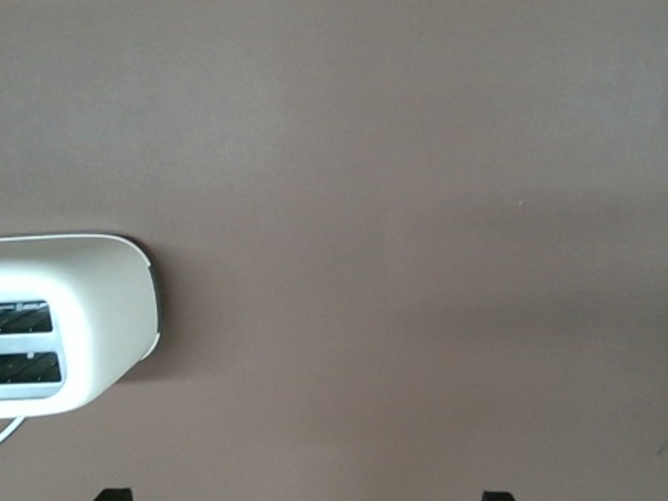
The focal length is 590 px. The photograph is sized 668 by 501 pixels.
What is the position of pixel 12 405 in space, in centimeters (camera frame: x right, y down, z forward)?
(-26.1, 12.6, 47.2)

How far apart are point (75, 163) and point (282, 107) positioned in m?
0.214

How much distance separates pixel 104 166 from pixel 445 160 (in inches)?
13.25

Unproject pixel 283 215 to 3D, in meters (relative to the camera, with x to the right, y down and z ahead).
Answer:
(-0.050, -0.034, 0.597)

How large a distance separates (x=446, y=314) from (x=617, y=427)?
0.228 meters

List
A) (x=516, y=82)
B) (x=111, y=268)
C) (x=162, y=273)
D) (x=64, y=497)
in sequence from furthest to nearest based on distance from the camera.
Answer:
(x=64, y=497)
(x=162, y=273)
(x=516, y=82)
(x=111, y=268)

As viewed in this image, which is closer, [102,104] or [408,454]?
[102,104]

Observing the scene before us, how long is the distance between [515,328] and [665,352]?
0.163 m

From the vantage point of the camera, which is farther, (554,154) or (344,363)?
(344,363)

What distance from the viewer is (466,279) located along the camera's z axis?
1.969ft

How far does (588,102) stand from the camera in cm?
57.1

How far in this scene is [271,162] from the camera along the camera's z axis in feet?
1.936

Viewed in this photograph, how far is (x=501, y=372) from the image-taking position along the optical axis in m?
0.613

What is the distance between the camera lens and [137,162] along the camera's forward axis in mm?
594

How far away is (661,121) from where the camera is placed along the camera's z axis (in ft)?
1.876

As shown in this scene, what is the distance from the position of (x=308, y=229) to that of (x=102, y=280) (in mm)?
201

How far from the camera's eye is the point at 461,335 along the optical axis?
1.998ft

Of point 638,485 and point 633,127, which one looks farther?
point 638,485

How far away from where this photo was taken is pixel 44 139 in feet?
1.950

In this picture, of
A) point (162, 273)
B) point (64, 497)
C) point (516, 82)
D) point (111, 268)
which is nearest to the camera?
point (111, 268)

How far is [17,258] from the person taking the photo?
478 millimetres

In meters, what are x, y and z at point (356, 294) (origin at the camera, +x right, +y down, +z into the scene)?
(0.024, 0.046, 0.607)

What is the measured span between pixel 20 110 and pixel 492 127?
45.9 centimetres
